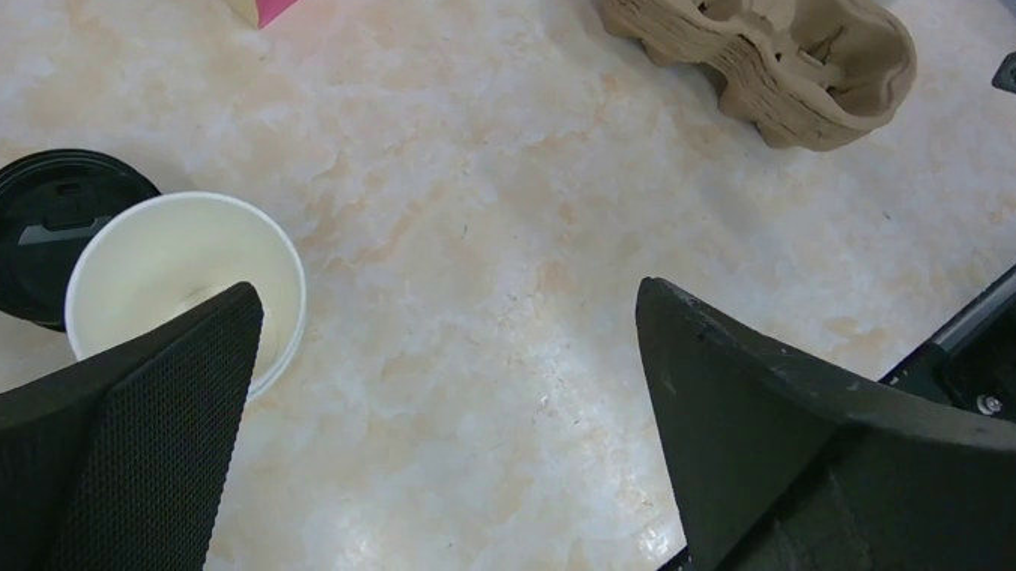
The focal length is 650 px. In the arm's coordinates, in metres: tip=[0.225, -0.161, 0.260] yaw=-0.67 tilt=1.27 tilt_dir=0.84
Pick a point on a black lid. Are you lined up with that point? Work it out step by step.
Black lid: at (36, 211)
Going straight down, the gripper lands at: (366, 407)
Error right in the picture ~ -0.178 m
Error up in the picture ~ 0.089 m
Picture right, in the arm's axes = (cos(yaw), sin(yaw)) = (cos(-0.67), sin(-0.67)) = (0.784, -0.621)
Picture up, in the arm's axes = (-sin(yaw), cos(yaw)) = (0.621, 0.784)
Move = error right * picture right + error up * picture up = -0.178 * (0.784, -0.621) + 0.089 * (0.621, 0.784) = (-0.084, 0.180) m
New position = tip + move = (0.225, -0.161) + (-0.084, 0.180) = (0.141, 0.019) m
Length of the move = sqrt((-0.084)**2 + 0.180**2) = 0.199 m
Lined up (within 0.02 m)? 0.199 >= 0.02, so no
